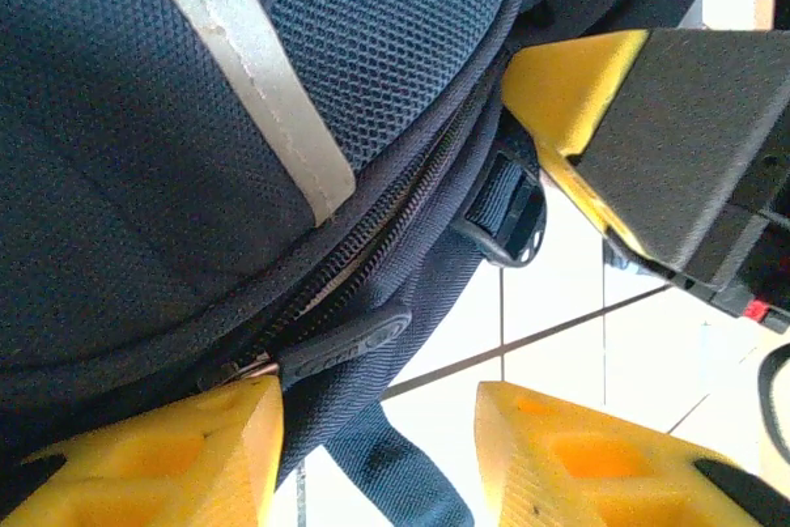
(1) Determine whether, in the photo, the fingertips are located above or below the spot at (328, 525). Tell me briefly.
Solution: The fingertips appear above the spot at (328, 525) in the photo.
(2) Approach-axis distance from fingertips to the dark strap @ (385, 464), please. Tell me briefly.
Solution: About 2.8 cm along the axis.
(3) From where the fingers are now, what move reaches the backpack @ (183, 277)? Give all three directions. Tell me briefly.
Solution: The move is 3.0 cm left, 2.8 cm up and 0.1 cm back.
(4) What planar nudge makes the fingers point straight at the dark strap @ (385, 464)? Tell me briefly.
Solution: The move is 0.3 cm right and 5.2 cm down.
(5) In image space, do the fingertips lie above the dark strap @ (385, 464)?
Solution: Yes.
